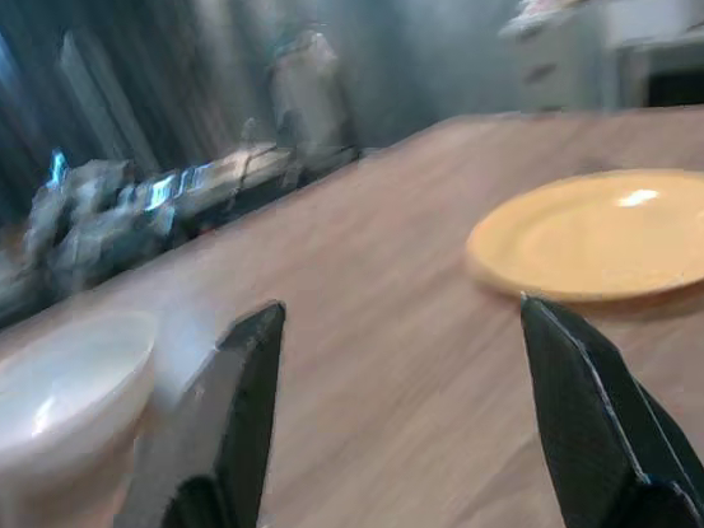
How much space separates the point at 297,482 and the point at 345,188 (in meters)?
0.62

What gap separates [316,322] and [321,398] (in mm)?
110

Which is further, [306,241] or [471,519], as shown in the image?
[306,241]

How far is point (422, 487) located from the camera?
0.25m

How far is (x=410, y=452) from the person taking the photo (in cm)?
27.3

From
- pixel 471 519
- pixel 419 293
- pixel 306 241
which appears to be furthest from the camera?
pixel 306 241

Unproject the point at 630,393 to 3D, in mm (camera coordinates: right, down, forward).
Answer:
(40, 19, 73)

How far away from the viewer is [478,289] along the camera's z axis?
15.53 inches

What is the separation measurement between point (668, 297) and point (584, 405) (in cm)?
28.3

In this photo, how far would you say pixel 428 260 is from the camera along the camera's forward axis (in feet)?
1.56

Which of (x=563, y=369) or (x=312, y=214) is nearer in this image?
(x=563, y=369)

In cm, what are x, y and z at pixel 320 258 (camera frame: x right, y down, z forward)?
(-3.5, -0.6, 58.2)

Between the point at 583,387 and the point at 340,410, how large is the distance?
10.14 inches

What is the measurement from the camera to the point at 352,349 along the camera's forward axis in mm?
383

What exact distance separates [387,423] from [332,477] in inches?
1.75

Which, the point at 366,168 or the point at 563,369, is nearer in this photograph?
the point at 563,369

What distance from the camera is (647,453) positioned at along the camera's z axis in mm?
65

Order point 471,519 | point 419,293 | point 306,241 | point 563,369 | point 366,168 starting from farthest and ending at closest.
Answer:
point 366,168
point 306,241
point 419,293
point 471,519
point 563,369

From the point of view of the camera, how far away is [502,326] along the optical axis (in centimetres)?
34.3

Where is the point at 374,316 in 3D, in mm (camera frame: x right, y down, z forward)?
(19, 42, 416)

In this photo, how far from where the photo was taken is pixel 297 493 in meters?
0.27

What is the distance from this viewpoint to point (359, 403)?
0.32 metres

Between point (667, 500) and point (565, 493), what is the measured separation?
24mm
